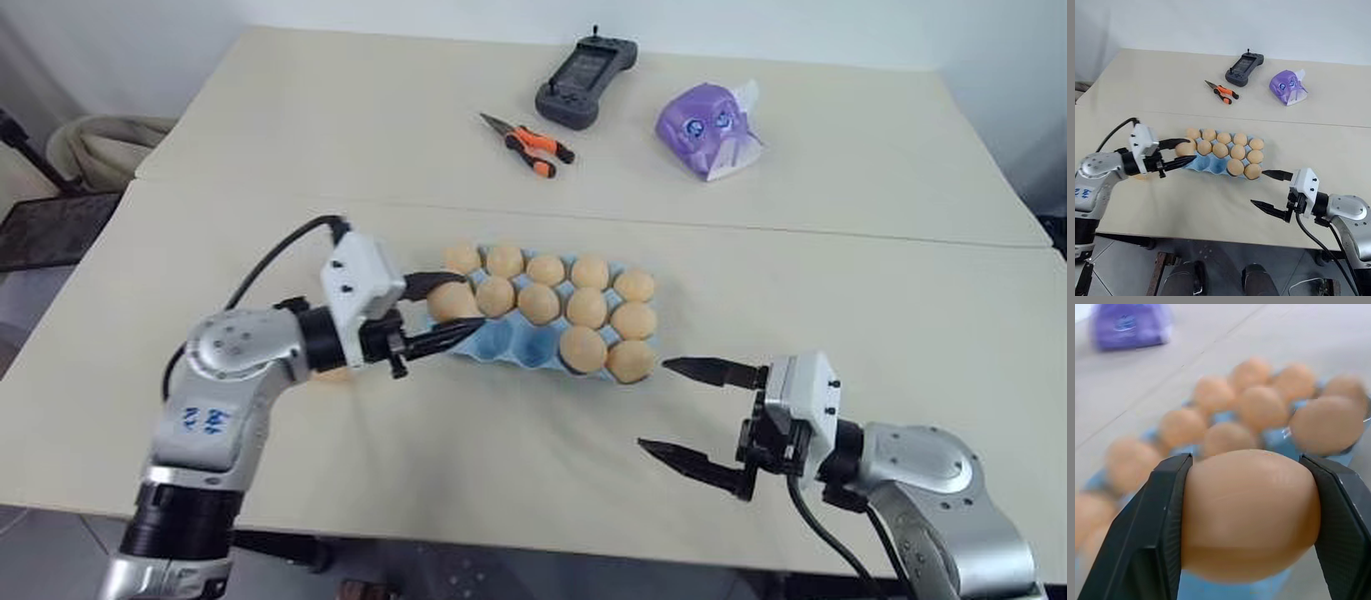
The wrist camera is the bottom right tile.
### What distance is the point at (x=1245, y=499) from the camera at, in millimeters?
Estimated at 80 millimetres.

### How far is the point at (x=1313, y=493) away from the egg at (x=1247, y=511), in millimeters?
It comes to 21 millimetres.

### depth of the egg at (x=1247, y=511)
Answer in millimeters.
79 millimetres from the camera.

### How far away does the point at (x=1209, y=390) sit from the point where this was shot, in millimeters?
Maybe 239 millimetres.

### Is the point at (x=1313, y=493) farther from the camera than the point at (x=1140, y=457), or is it the other way around?
The point at (x=1140, y=457) is further.

